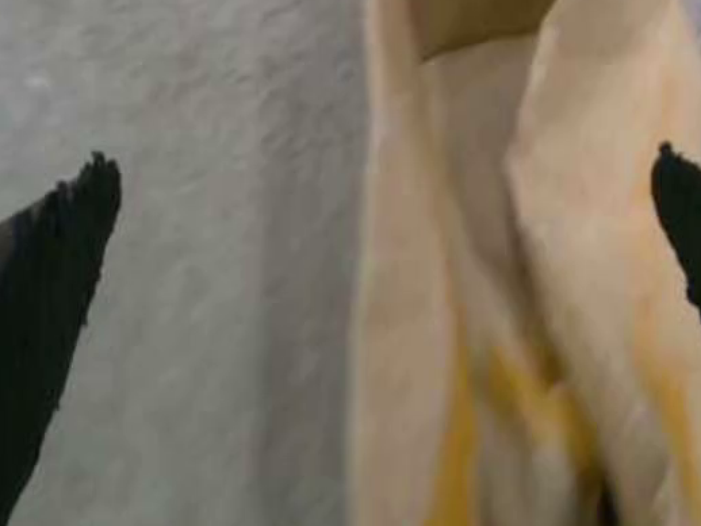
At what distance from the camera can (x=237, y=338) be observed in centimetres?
19.8

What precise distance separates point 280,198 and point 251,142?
0.055 ft

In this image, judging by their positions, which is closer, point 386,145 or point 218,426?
point 386,145

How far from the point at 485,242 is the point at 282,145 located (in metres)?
0.066

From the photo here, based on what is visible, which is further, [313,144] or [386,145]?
[313,144]

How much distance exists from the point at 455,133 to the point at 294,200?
0.051m

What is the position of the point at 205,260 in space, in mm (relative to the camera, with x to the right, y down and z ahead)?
(-45, -1, 201)

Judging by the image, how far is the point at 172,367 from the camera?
19.9 centimetres

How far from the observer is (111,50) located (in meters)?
0.210

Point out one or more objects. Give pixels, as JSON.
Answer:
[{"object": "crumpled brown paper bag", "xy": [527, 238]}]

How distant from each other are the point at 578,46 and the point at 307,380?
0.102 m

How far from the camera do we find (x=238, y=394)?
0.645 ft

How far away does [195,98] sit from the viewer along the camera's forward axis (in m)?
0.207

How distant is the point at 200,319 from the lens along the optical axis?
0.654 ft

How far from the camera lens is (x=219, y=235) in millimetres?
202

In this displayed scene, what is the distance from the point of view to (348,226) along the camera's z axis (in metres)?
0.200

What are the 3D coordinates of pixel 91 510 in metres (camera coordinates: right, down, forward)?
(-0.076, 0.054, 0.195)
